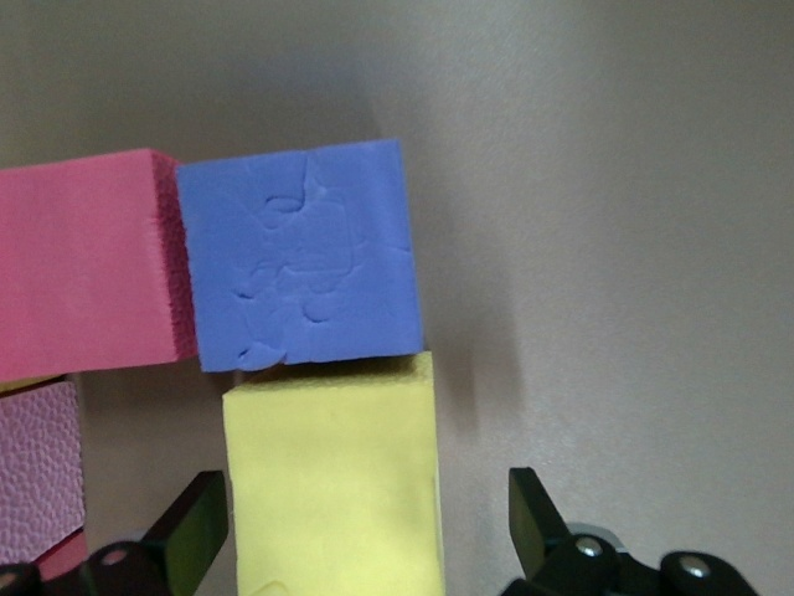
whats closer to the camera the yellow block near column 335, row 479 or the pink block near column 37, row 472
(A) the pink block (B) the yellow block
(B)
need width of the purple block near column 299, row 255
(A) 62 millimetres (B) 34 millimetres (C) 199 millimetres (D) 111 millimetres
(A)
Let me check the distance from the red block near column 82, row 281 to the purple block near column 299, row 255.
(A) 15 millimetres (B) 63 millimetres (C) 128 millimetres (D) 31 millimetres
(B)
What's the distance to the purple block near column 299, row 255 from the camera position?
(A) 232 millimetres (B) 405 millimetres (C) 76 millimetres (D) 132 millimetres
(D)
